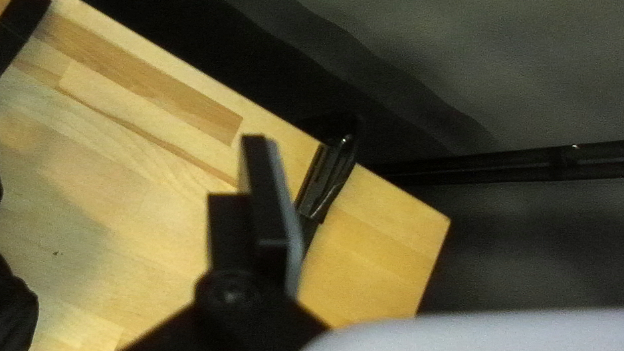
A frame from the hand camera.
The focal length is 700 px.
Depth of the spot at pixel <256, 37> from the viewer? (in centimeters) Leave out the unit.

80.8

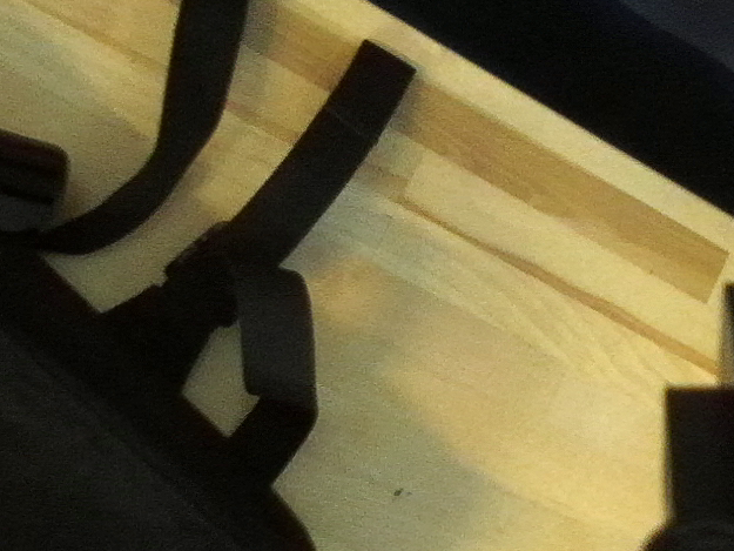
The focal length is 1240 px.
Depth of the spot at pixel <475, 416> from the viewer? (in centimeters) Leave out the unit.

54.1

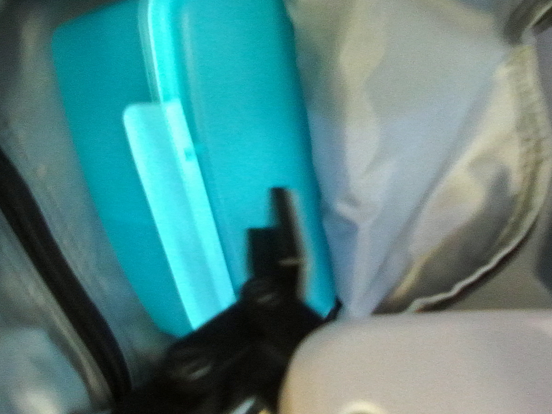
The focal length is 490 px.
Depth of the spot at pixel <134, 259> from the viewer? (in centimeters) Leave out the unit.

22.2

